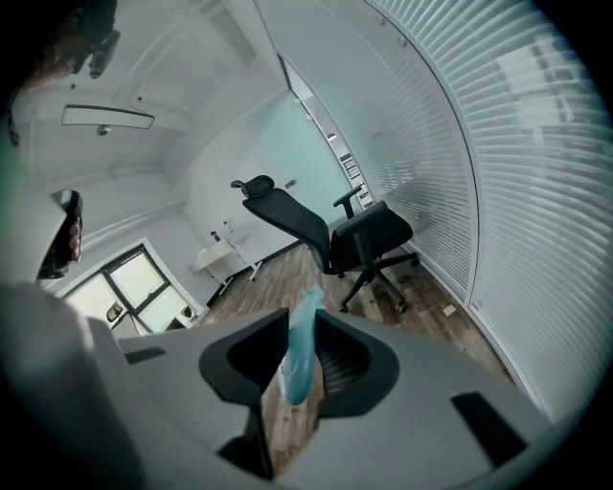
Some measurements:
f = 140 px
Distance, point (235,279) to point (284,303)? Measure in feet. No need to be exact. Number only. 7
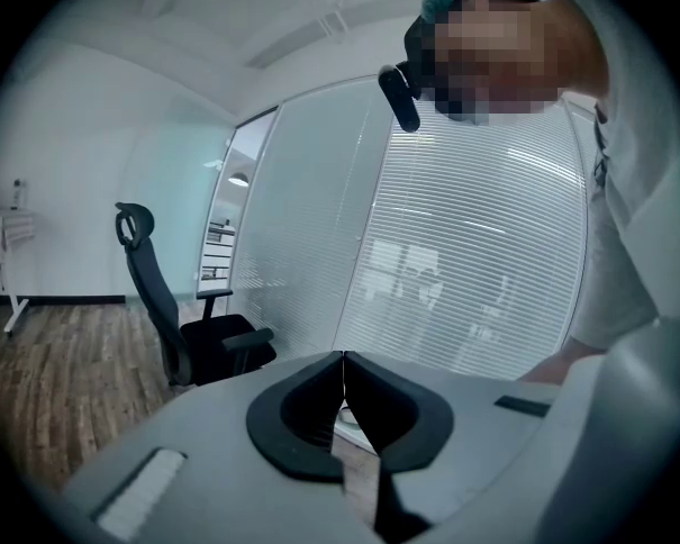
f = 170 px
Distance, point (218,220) to point (418,204)? Measure in feet. No need to be exact. Number only. 8
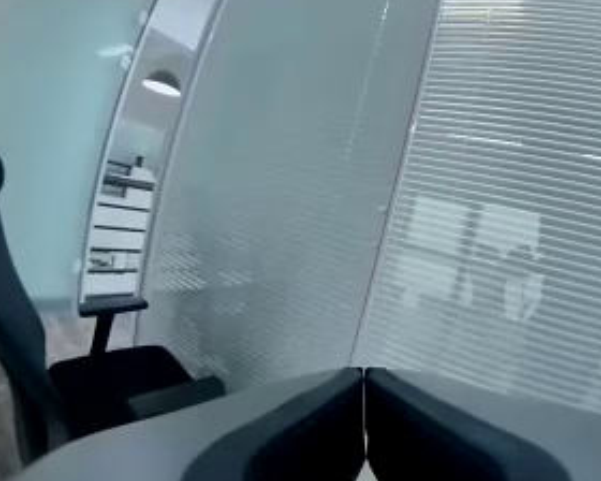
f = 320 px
Distance, point (511,280) to point (153,293)? Measure in feet. No need to be exact. Number only. 5
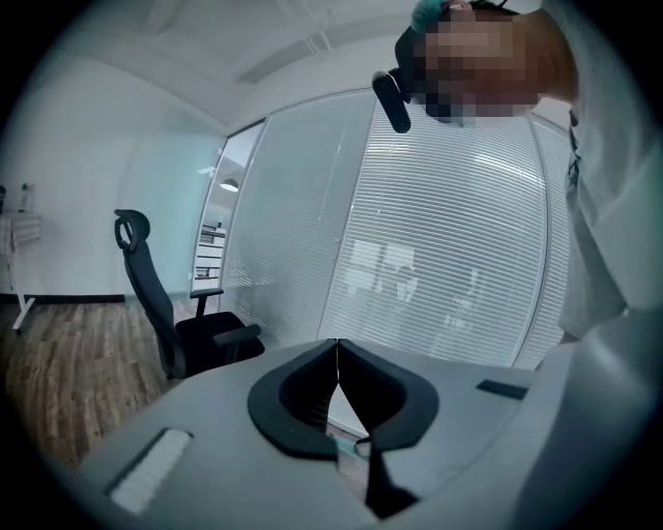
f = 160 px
Distance, point (188,238) to point (276,235)? Measure in feet. No need to be exact. Number only. 6
